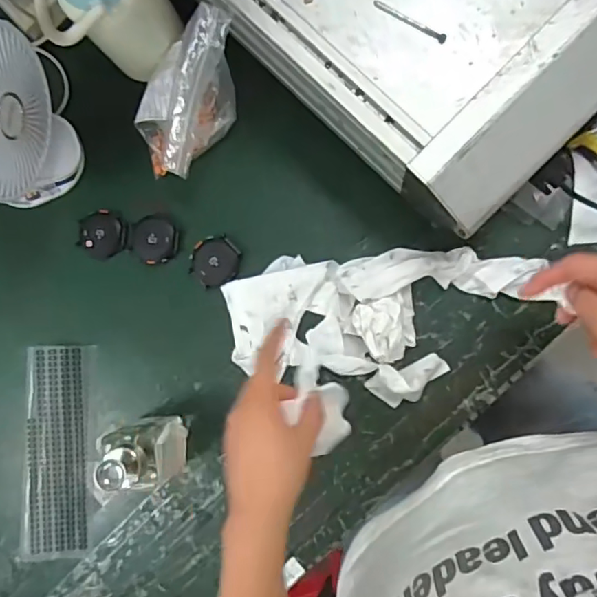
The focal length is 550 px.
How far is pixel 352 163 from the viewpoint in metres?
0.54

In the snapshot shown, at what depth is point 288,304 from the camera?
545 mm

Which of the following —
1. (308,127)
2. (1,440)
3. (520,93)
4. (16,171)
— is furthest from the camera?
(1,440)

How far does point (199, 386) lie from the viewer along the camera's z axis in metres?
0.57

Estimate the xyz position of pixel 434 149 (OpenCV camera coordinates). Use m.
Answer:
(0.099, -0.108, 0.398)

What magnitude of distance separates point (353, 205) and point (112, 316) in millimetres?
284

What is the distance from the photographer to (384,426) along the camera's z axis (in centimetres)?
54.5

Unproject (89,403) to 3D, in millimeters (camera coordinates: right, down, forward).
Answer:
(-225, 113, 586)

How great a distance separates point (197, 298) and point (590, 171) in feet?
1.30

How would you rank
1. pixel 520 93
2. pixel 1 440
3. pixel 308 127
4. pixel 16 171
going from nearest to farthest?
pixel 520 93
pixel 16 171
pixel 308 127
pixel 1 440

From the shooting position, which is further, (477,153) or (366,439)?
(366,439)

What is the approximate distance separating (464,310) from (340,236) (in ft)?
0.46

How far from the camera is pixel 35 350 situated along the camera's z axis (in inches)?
22.53

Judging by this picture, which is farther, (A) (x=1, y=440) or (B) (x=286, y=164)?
(A) (x=1, y=440)

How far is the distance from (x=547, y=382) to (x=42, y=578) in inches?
23.83

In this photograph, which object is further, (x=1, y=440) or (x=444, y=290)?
(x=1, y=440)

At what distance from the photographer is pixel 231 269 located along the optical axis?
55.8cm

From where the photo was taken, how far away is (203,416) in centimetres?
57.4

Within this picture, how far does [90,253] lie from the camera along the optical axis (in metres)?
0.58

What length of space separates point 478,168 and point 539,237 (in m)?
0.16

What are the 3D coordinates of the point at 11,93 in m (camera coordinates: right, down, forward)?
(-0.249, -0.178, 0.464)

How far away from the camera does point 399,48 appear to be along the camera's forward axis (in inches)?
15.85

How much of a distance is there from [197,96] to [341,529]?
437 millimetres
